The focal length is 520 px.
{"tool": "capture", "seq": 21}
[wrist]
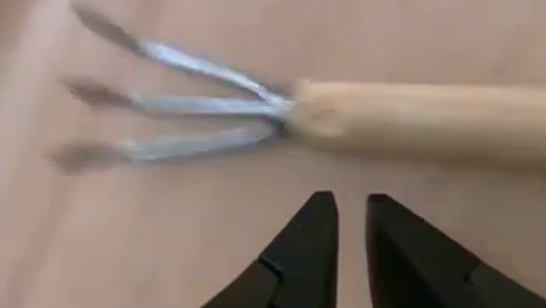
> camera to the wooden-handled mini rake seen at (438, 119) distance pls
12.1 centimeters
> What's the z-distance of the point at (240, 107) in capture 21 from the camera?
14.5 centimeters
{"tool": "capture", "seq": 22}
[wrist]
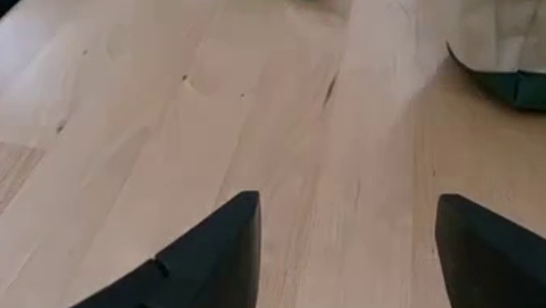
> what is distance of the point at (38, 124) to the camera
28.5 centimeters
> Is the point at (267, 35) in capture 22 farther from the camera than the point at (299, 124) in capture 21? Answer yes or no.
yes
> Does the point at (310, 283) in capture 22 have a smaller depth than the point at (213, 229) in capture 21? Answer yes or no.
no
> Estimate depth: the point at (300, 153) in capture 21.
13.9 centimeters
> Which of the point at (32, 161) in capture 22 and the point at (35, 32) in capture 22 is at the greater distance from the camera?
the point at (35, 32) in capture 22
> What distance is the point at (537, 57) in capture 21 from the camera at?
11.7 centimeters
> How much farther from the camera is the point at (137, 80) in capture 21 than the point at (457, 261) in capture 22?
6.6 centimeters
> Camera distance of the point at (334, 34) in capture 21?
13.6 centimeters
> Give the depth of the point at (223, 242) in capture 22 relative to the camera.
8.2 centimeters
